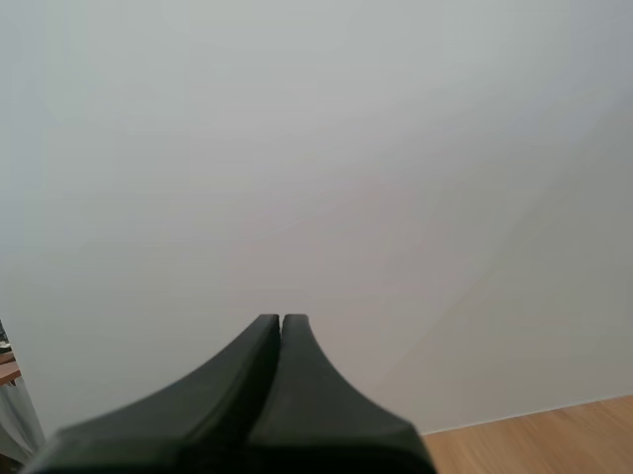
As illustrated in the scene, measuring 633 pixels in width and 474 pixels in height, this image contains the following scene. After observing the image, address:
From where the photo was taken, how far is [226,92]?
0.46 metres

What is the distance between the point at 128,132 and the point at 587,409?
0.65 meters

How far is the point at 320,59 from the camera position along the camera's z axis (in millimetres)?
449

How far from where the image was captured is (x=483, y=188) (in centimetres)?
44.7

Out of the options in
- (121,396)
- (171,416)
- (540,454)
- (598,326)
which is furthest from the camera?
(121,396)

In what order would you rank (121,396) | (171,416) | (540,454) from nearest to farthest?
(171,416) < (540,454) < (121,396)

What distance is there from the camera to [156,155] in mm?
475

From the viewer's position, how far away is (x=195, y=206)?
1.566 ft

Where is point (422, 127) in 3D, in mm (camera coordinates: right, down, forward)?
(116, -125, 446)

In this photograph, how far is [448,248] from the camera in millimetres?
457

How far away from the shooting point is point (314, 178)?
462mm

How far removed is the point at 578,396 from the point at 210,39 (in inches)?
24.40

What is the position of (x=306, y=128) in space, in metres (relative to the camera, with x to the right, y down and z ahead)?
(-0.020, -0.126, 0.457)

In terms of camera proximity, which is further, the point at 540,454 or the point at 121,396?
the point at 121,396

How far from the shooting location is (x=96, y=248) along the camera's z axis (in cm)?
49.3

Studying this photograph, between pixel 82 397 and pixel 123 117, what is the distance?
14.94 inches

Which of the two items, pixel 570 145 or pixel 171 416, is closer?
pixel 171 416

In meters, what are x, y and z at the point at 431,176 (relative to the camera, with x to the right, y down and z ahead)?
(0.127, -0.069, 0.451)

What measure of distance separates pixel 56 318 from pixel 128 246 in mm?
144

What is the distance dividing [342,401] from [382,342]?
0.43 metres

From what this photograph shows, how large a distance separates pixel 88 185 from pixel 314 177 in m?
0.29

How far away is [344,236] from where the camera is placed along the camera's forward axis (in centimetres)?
46.6
